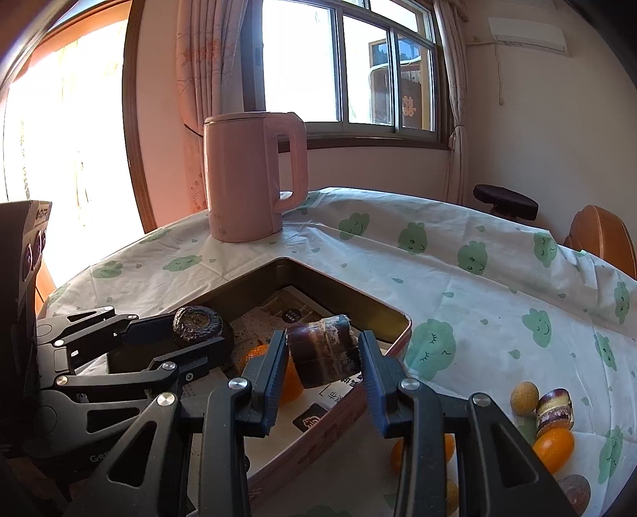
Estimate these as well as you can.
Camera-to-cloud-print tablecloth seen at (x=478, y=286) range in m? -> 0.258
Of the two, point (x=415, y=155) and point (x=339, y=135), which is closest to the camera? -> point (x=339, y=135)
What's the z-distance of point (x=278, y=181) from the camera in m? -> 0.388
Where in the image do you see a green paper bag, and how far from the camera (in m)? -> green paper bag not visible
